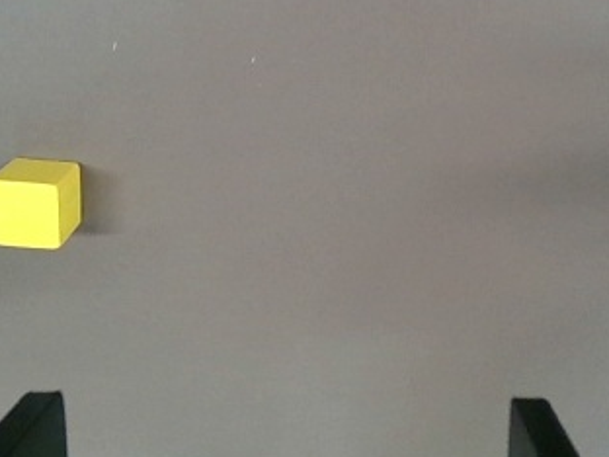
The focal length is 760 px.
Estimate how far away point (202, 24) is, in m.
0.531
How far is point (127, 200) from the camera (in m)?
0.570
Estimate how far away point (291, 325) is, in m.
0.601
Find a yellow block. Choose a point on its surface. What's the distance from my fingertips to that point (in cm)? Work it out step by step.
Where the fingertips would meet: pixel (294, 416), depth: about 16.4 cm
Yellow block: pixel (32, 202), depth: about 51.7 cm
Ahead = object depth - fingertip depth = 51.7 - 16.4 = 35.3 cm
Right of the fingertips: about -20.4 cm
Down from the fingertips: about -1.8 cm
Distance = sqrt(ahead^2 + right^2 + down^2) = sqrt(35.3^2 + (-20.4)^2 + (-1.8)^2) = 40.8 cm
